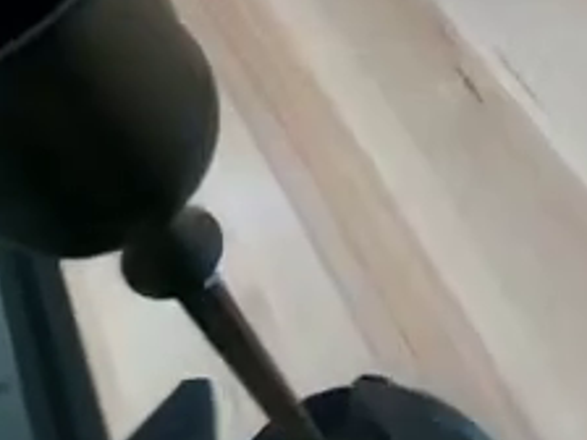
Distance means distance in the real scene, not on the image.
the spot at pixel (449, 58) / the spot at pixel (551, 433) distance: 12 cm
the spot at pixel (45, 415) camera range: 23 cm
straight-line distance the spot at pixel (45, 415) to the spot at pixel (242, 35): 14 cm
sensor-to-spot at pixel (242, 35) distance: 30 cm
